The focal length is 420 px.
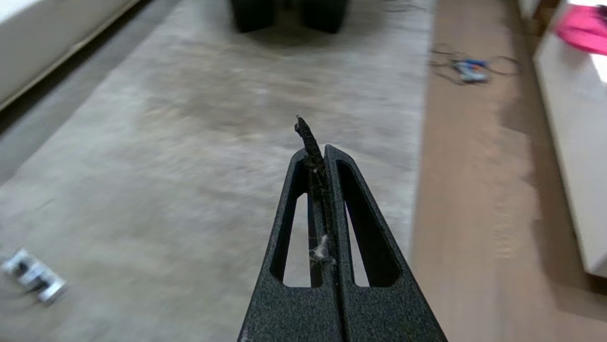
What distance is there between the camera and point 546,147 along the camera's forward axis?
1.719m

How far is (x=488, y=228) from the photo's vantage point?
4.640 ft

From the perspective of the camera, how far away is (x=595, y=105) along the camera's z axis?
1.324m

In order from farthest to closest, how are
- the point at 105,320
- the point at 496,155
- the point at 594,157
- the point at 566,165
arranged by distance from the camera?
1. the point at 496,155
2. the point at 566,165
3. the point at 594,157
4. the point at 105,320

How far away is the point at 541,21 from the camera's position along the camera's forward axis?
6.644 feet

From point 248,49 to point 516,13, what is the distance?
1612 mm

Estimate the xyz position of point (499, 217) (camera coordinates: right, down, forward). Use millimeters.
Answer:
(666, 159, 1452)

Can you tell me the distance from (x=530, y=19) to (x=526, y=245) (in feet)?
4.474

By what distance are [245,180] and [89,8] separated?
1126 mm

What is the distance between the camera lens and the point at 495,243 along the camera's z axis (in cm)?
137.4

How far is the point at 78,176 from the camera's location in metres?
1.473

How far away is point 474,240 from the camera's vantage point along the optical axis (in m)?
1.381

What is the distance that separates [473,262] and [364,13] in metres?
1.618

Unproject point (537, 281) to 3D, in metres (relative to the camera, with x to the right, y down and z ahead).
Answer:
(0.707, 0.337, 1.287)

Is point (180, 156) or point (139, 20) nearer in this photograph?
point (180, 156)

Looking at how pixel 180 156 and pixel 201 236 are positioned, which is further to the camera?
pixel 180 156

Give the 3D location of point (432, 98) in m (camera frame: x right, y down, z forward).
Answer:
(0.573, -0.322, 1.898)

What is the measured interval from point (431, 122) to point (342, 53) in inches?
24.06

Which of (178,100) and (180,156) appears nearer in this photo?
(180,156)

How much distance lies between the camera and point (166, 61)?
6.565 feet

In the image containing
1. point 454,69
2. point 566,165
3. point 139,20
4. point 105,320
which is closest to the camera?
point 105,320

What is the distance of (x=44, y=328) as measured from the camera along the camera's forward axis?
1102 mm

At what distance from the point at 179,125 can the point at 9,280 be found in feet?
2.631
